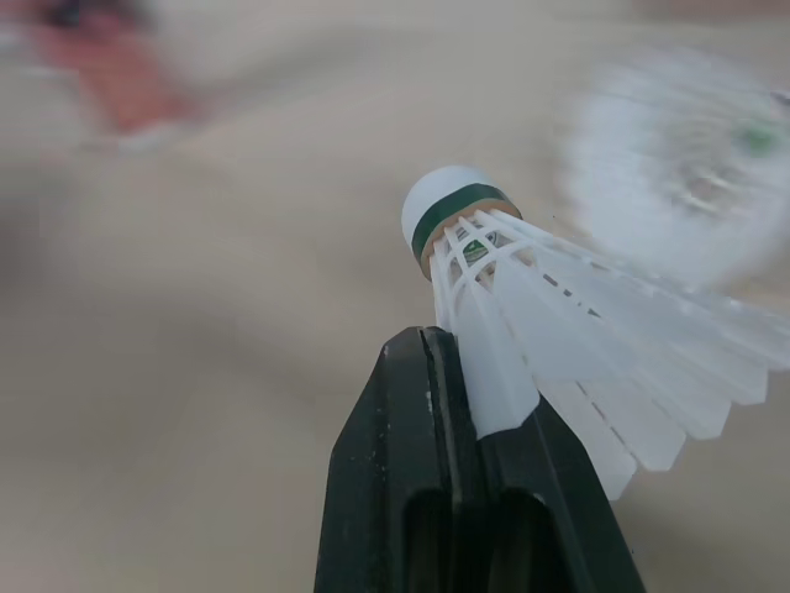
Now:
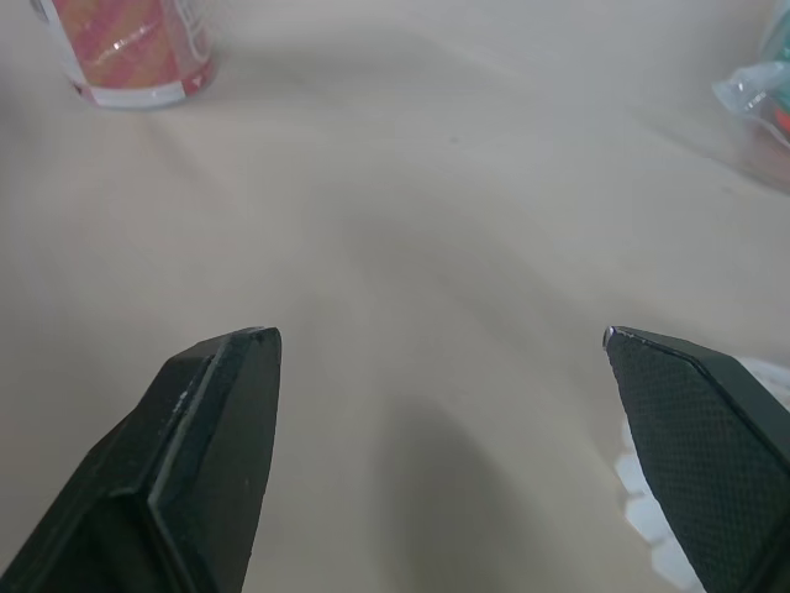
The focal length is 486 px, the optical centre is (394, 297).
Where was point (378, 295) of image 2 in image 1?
[363, 187]
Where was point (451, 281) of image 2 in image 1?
[414, 161]
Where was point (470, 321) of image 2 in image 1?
hidden
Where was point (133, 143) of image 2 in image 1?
[154, 168]
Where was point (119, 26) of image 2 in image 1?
[118, 87]
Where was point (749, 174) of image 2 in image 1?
[639, 20]
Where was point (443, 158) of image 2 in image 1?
[389, 95]
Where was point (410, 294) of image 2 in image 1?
[386, 178]
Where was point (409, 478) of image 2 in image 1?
[415, 273]
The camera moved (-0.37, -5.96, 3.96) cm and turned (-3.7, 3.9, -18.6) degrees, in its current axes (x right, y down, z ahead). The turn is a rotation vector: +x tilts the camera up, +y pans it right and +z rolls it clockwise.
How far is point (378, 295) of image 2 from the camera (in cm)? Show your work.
Same point in image 1: (363, 187)
Lens distortion: small
Without the rotation = (363, 187) rotated by (3.7, -3.9, 18.6) degrees = (372, 144)
Shift in y = 144 - 295 = -151 px
Pixels from centre = 144 - 297 = -153 px
Depth = (focal length * move down - pixels from centre * move ahead) / shift = (486 * (-5.96) - (-153) * 3.96) / (-151) = (-2896.56 - (-605.88)) / (-151) = -2290.68 / (-151) = 15.2 cm
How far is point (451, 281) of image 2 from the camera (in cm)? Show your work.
Same point in image 1: (414, 161)
Lens distortion: small
Without the rotation = (414, 161) rotated by (3.7, -3.9, 18.6) degrees = (430, 136)
Shift in y = 136 - 281 = -145 px
Pixels from centre = 136 - 297 = -161 px
Depth = (focal length * move down - pixels from centre * move ahead) / shift = (486 * (-5.96) - (-161) * 3.96) / (-145) = (-2896.56 - (-637.56)) / (-145) = -2259 / (-145) = 15.6 cm
